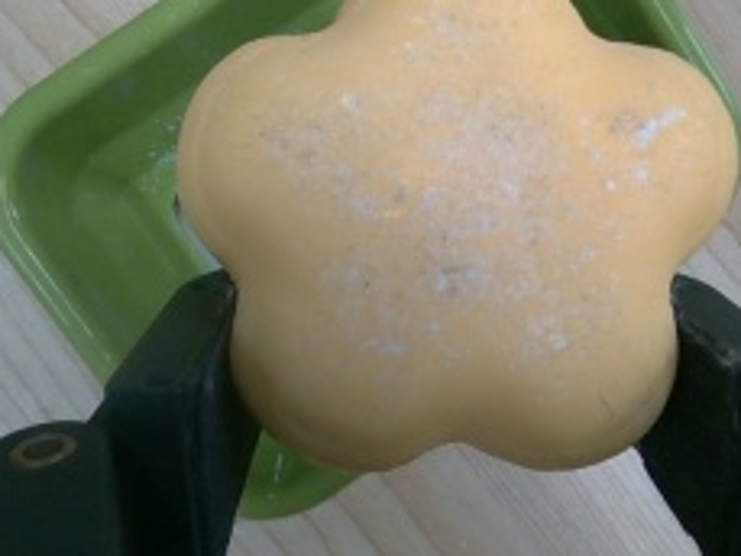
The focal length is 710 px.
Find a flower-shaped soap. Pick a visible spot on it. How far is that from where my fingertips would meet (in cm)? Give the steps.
Where the fingertips would meet: pixel (455, 337), depth ≈ 11.2 cm
Flower-shaped soap: pixel (454, 182), depth ≈ 6.9 cm
Forward = object depth − fingertip depth = 6.9 − 11.2 = -4.3 cm
Right of the fingertips ≈ -0.4 cm
Down from the fingertips ≈ -1.8 cm
Straight-line distance = √(forward² + right² + down²) = √((-4.3)² + (-0.4)² + (-1.8)²) = 4.7 cm
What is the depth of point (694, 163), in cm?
7.2
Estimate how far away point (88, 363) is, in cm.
12.4
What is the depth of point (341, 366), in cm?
7.1
